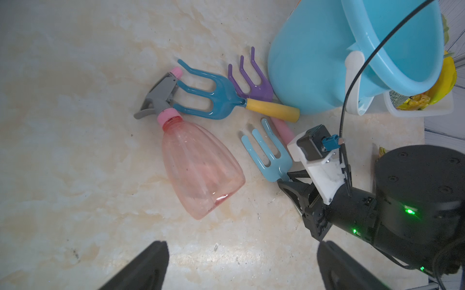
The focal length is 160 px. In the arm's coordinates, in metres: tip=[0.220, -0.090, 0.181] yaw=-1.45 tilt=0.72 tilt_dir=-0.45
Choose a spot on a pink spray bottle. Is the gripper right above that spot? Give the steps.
Pink spray bottle: at (204, 170)
Spot straight below the gripper: (190, 201)
Gap right in the picture ≈ 0.002 m
Gap up in the picture ≈ 0.042 m
Picture right, in the arm's axes = (cos(yaw), sin(yaw)) = (cos(-1.45), sin(-1.45)) = (0.121, -0.993)
Picture up, in the arm's axes = (-sin(yaw), cos(yaw)) = (0.993, 0.121)
Move = gap right * picture right + gap up * picture up = 0.002 * (0.121, -0.993) + 0.042 * (0.993, 0.121) = (0.042, 0.003) m
Target = tip + move = (0.220, -0.090) + (0.042, 0.003) = (0.262, -0.087) m
Length of the move = sqrt(0.042^2 + 0.003^2) = 0.042 m
Lined up (within 0.02 m)? 0.042 >= 0.02, so no
